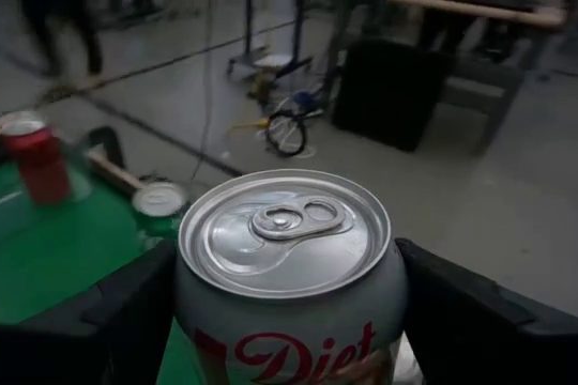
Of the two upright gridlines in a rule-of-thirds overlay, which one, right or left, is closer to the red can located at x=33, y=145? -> left
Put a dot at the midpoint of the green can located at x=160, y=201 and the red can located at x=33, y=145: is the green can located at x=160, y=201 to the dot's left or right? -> right
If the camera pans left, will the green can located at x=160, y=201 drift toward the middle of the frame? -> yes
